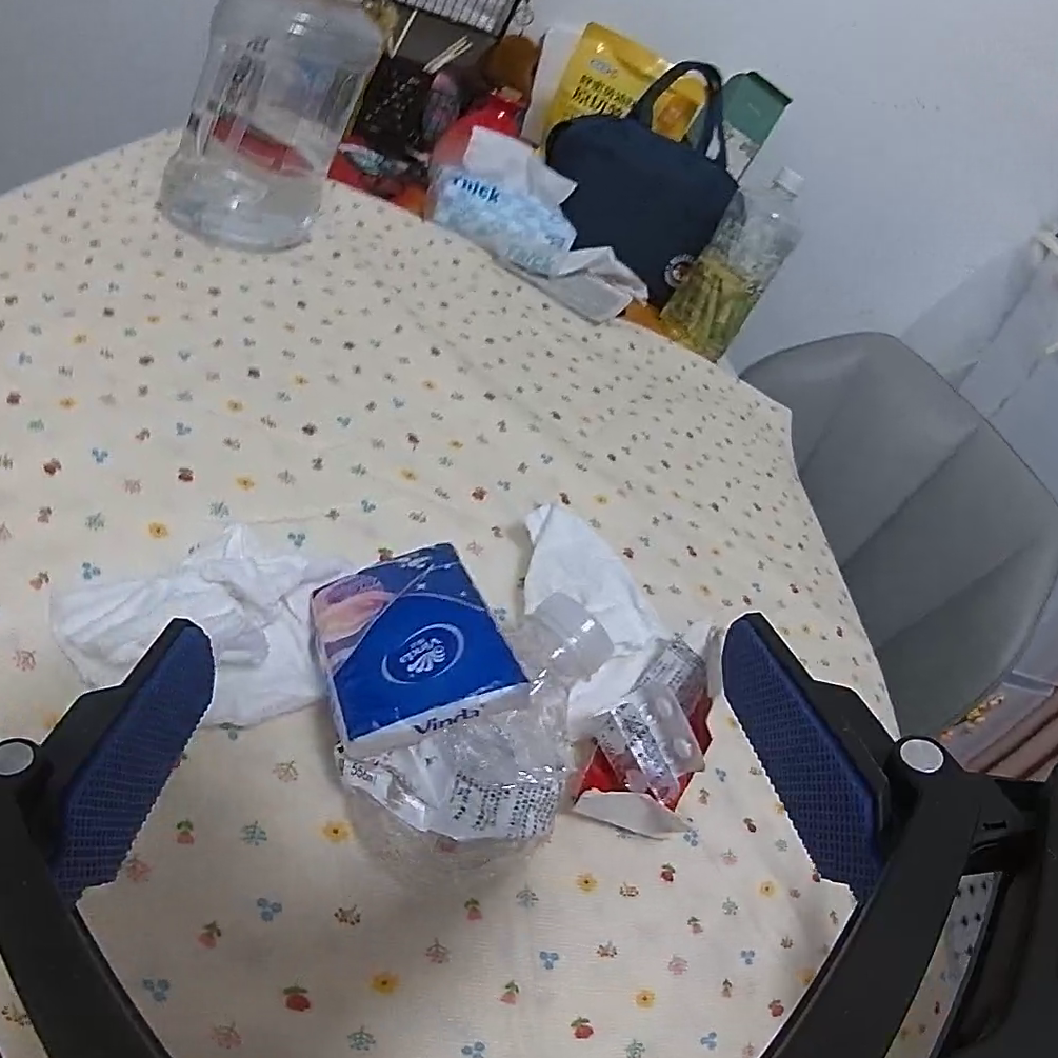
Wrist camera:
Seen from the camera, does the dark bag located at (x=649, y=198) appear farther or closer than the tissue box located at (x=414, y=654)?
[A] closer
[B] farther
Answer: [B]
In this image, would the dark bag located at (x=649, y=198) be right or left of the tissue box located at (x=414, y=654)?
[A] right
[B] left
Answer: [A]
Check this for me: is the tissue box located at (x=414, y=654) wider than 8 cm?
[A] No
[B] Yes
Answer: [A]
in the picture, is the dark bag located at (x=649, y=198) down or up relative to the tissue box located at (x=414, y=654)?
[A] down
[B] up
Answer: [B]
